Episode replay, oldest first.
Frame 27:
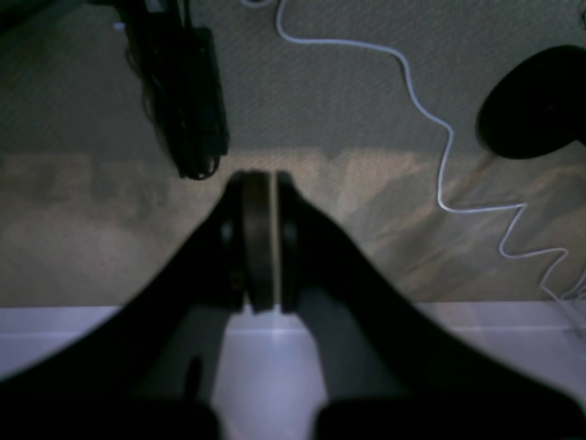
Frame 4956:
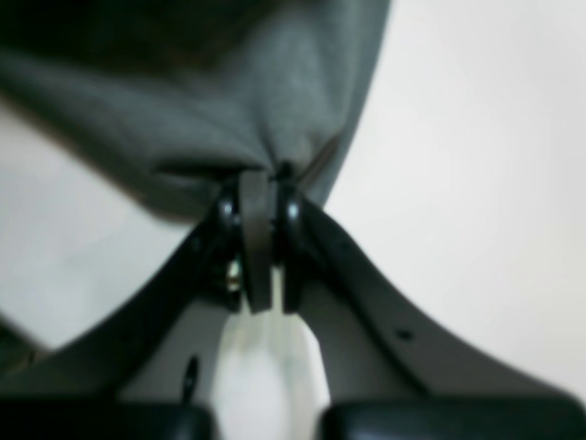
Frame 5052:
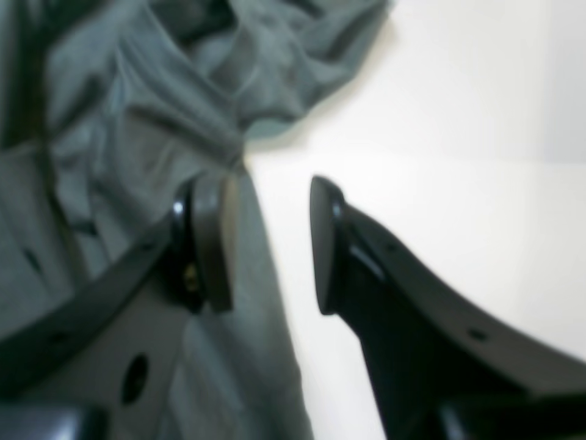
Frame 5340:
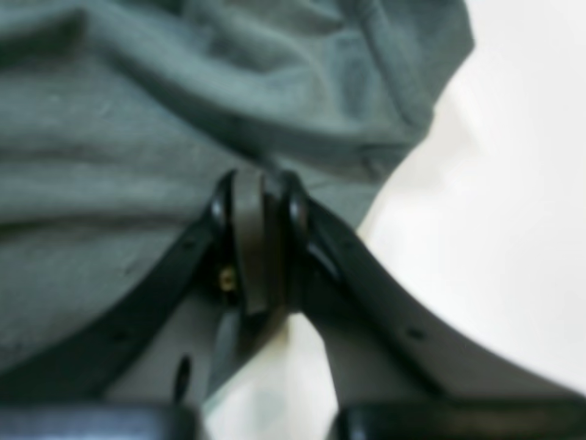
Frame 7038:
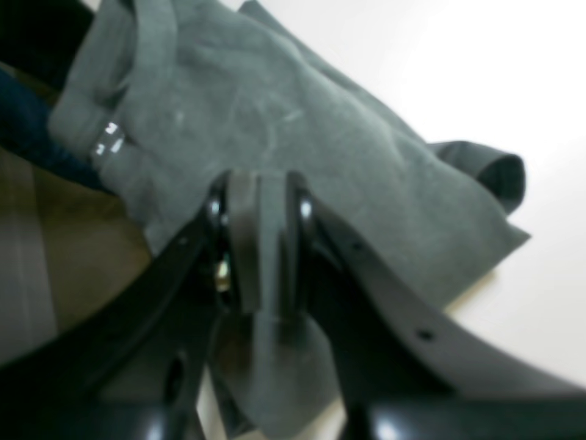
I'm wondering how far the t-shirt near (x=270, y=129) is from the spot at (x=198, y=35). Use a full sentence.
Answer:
The vector from the spot at (x=198, y=35) to the t-shirt near (x=270, y=129) has a length of 2.4 in.
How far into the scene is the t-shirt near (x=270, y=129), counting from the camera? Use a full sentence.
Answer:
In this image, the depth of the t-shirt near (x=270, y=129) is roughly 5.6 in.
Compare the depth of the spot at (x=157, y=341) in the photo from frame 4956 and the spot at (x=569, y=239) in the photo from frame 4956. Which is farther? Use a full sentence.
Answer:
Of the spot at (x=157, y=341) in the photo from frame 4956 and the spot at (x=569, y=239) in the photo from frame 4956, the one sitting further away is the spot at (x=569, y=239) in the photo from frame 4956.
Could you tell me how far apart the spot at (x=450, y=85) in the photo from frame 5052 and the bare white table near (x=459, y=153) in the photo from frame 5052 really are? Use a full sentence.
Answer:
The spot at (x=450, y=85) in the photo from frame 5052 and the bare white table near (x=459, y=153) in the photo from frame 5052 sit about 2.2 in from each other.
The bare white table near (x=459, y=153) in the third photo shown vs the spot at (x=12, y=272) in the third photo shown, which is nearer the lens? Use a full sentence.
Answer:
Between the bare white table near (x=459, y=153) in the third photo shown and the spot at (x=12, y=272) in the third photo shown, the lens is nearest to the spot at (x=12, y=272) in the third photo shown.
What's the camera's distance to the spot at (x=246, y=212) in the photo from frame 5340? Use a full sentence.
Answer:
The range from the camera to the spot at (x=246, y=212) in the photo from frame 5340 is 3.5 in.
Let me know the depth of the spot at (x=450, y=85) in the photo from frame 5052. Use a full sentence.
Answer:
Looking through the camera, the spot at (x=450, y=85) in the photo from frame 5052 is about 10.5 in away.
